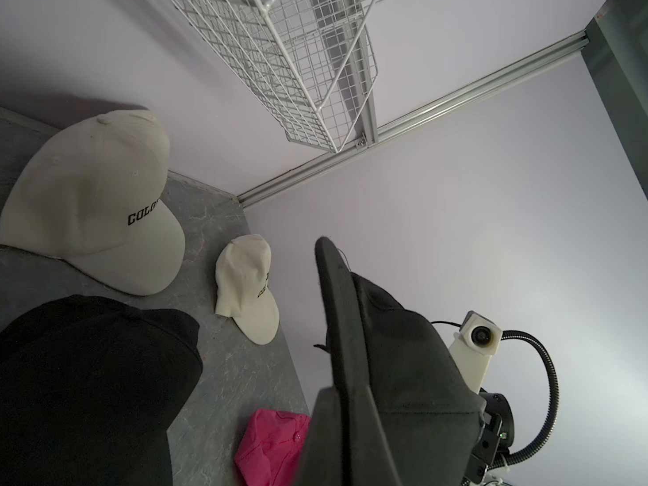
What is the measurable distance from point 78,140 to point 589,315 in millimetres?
989

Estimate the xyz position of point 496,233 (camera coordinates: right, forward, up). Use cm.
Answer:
(43.2, 72.9, 2.3)

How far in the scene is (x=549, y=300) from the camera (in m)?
0.70

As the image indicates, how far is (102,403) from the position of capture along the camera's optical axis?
8.75 inches

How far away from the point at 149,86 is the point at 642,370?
42.97 inches

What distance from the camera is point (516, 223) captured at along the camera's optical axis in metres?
0.72

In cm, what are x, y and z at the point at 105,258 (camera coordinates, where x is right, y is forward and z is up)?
(-26.1, 36.8, -1.7)

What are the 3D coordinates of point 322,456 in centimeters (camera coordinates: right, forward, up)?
(0.0, 6.8, -4.4)

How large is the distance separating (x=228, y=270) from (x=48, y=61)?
0.35 m

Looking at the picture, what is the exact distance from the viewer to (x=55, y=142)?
12.24 inches

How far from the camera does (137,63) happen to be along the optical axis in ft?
1.17

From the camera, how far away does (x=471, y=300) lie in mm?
734

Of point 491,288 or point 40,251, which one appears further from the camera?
point 491,288

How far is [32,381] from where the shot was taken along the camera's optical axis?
0.19 metres

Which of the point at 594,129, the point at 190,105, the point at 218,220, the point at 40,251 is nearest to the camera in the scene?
the point at 40,251

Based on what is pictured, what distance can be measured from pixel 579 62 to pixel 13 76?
1.07m

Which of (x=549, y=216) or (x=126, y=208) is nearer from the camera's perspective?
(x=126, y=208)

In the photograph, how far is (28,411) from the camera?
0.19m

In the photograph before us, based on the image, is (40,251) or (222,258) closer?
(40,251)

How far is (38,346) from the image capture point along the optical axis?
0.20 m

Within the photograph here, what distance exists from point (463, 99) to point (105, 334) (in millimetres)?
823

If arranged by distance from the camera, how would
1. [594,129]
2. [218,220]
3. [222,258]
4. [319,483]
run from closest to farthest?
[319,483] → [222,258] → [218,220] → [594,129]

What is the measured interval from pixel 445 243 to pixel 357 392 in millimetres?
729
